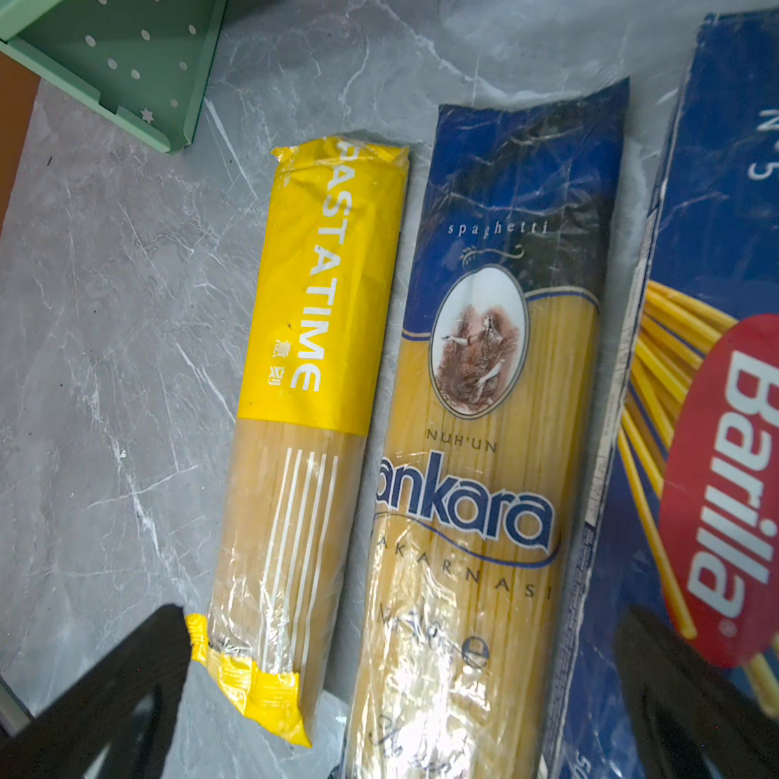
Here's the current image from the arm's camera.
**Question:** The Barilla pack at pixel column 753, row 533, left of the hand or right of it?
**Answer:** right

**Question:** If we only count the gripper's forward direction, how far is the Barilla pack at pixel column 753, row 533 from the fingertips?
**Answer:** 1.7 centimetres

